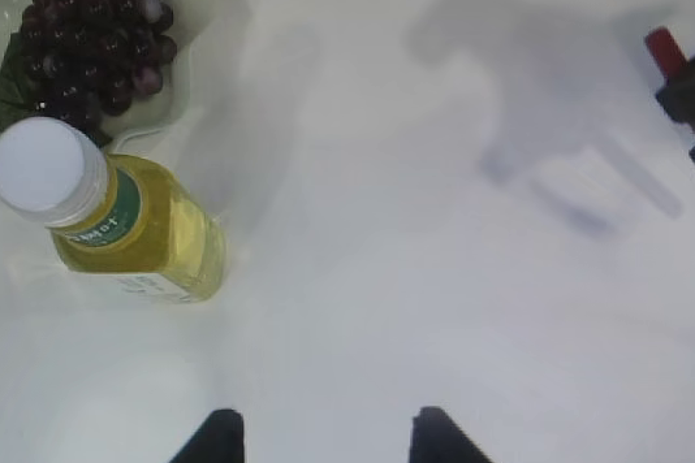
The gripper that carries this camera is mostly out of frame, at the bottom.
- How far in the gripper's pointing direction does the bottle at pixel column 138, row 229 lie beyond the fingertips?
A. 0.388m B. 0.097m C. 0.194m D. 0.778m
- C
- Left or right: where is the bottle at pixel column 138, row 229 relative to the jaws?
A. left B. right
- A
